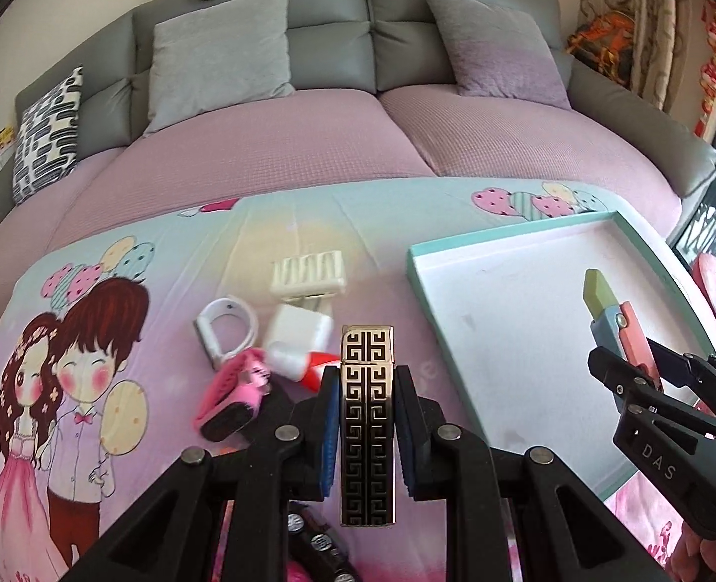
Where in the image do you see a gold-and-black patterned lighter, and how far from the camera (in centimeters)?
(367, 428), 9.8 centimeters

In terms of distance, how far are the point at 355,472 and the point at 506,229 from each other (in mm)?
237

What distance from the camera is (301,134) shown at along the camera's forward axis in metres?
0.462

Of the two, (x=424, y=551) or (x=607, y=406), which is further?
(x=607, y=406)

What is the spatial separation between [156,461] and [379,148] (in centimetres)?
47.5

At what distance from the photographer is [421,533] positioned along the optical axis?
0.450 feet

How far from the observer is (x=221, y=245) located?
0.289 metres

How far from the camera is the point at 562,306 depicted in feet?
0.741

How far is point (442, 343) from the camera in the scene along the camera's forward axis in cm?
19.7

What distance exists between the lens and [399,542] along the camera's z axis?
135mm

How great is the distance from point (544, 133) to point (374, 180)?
1.380 ft

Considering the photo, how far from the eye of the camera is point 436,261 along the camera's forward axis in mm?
253

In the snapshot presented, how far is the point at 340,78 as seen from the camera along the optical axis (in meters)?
0.706

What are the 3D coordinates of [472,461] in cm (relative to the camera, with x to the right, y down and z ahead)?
(2.7, 4.1, 6.2)

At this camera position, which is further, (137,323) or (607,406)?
(137,323)

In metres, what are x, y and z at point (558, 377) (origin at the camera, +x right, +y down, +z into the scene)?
(0.151, 0.064, 0.189)

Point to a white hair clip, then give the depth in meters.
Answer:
(307, 273), 0.208 meters

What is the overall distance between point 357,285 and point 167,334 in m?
0.171

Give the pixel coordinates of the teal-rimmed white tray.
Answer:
(417, 266)

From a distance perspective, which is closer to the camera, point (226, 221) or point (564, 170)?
point (226, 221)
